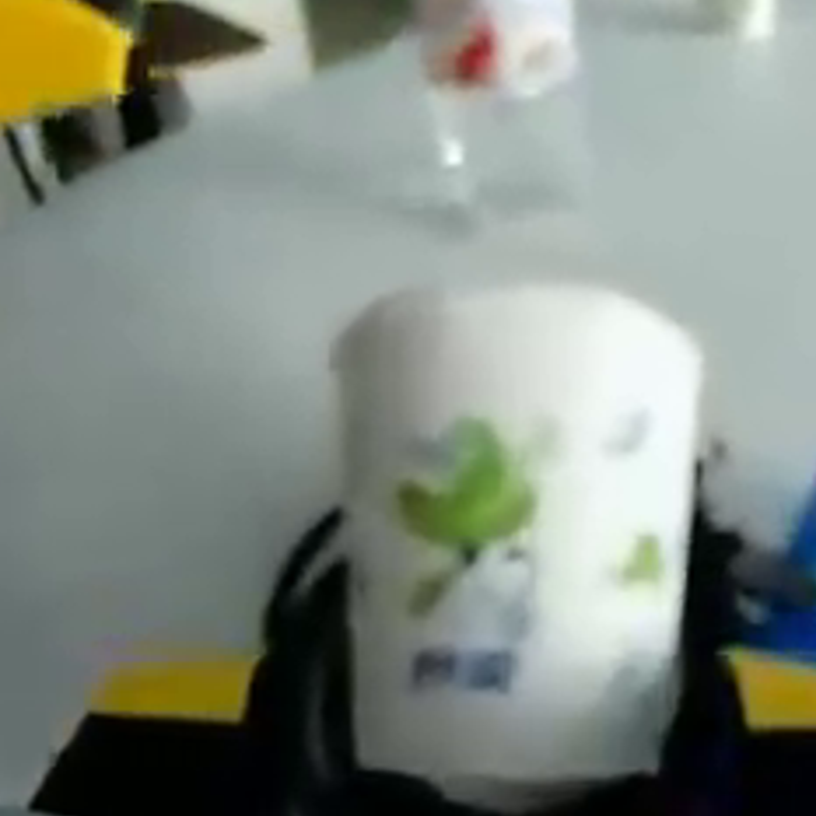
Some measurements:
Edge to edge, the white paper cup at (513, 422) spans 58 millimetres.
